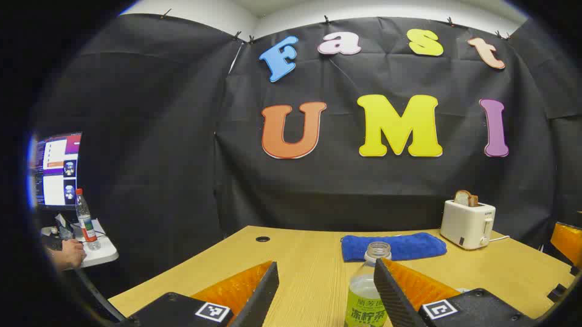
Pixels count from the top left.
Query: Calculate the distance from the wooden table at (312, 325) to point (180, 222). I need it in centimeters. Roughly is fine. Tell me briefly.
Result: 68 cm or so.
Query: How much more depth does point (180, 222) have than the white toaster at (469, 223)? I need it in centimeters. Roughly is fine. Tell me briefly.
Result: Estimated 32 cm.
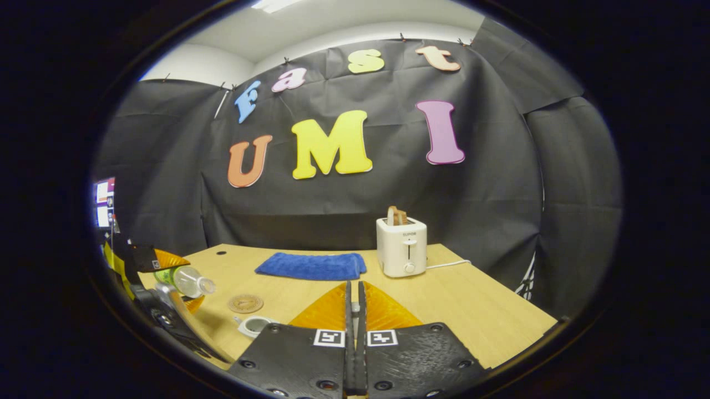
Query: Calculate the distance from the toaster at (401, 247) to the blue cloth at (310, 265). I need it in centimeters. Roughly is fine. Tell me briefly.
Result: 33 cm or so.
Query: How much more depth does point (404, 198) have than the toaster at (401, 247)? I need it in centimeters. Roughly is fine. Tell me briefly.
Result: Estimated 22 cm.
